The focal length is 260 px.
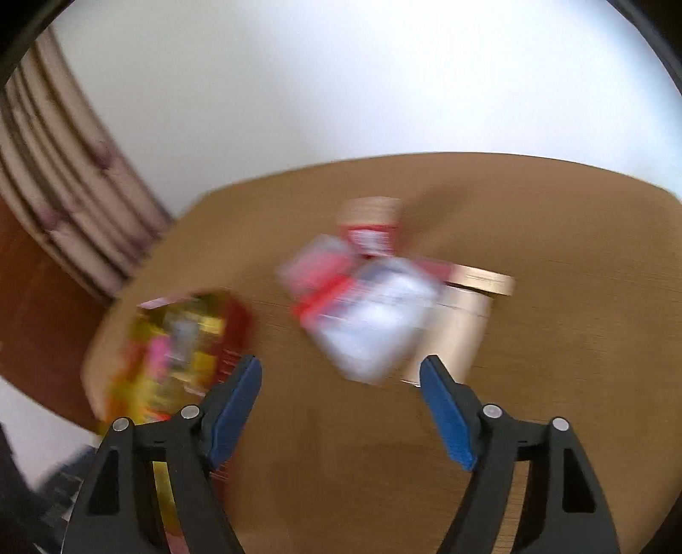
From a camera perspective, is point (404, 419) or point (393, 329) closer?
point (404, 419)

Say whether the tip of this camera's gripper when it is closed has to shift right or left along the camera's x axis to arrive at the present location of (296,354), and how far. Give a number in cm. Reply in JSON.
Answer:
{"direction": "left", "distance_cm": 3.9}

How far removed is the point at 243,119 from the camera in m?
0.417

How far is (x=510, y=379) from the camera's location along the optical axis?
14.8cm

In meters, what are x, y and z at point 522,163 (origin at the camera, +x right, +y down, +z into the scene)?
(0.261, -0.179, 0.274)

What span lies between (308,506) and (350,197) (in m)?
0.351

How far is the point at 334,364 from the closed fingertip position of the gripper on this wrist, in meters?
0.081

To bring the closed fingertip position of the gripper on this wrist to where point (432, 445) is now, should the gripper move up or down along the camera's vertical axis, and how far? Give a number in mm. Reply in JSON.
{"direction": "down", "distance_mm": 65}

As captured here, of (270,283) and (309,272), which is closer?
(309,272)

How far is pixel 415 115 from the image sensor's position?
314 mm

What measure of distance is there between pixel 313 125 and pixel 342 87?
96 mm

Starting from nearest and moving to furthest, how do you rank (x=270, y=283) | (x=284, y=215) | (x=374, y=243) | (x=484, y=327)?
(x=484, y=327)
(x=374, y=243)
(x=270, y=283)
(x=284, y=215)

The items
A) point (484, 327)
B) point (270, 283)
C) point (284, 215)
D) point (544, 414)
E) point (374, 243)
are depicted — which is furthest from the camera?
point (284, 215)

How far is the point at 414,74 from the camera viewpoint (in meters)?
0.259

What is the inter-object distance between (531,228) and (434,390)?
0.735 ft

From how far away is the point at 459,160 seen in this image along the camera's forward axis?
1.056 feet

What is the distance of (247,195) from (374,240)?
380 millimetres

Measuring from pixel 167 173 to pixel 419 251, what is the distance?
802 mm

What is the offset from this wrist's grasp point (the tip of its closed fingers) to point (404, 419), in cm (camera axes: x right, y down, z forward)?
(4.4, 5.2, 3.2)

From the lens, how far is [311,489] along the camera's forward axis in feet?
0.485

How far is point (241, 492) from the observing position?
0.157 metres

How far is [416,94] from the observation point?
28.5 cm

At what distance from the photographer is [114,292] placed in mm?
700

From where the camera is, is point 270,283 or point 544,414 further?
point 270,283

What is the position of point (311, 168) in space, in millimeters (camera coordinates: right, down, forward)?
(-52, -231, 460)

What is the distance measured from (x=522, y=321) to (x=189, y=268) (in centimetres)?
46.5

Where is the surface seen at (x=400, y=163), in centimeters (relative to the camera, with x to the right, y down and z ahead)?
(9.4, -19.4, 36.4)
